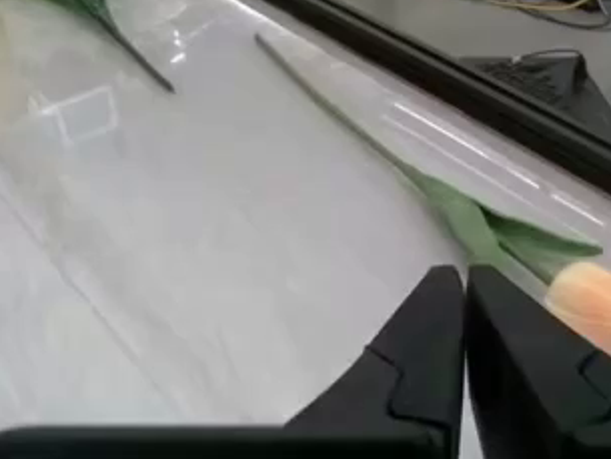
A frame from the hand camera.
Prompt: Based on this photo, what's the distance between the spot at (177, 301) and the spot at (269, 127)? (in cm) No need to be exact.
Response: 14

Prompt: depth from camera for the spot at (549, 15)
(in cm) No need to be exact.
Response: 253

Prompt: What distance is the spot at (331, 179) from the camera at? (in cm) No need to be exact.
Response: 33

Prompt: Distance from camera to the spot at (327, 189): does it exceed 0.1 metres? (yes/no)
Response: yes

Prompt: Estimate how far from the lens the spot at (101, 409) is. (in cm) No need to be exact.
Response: 23

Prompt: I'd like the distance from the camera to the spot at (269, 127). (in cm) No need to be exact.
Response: 37

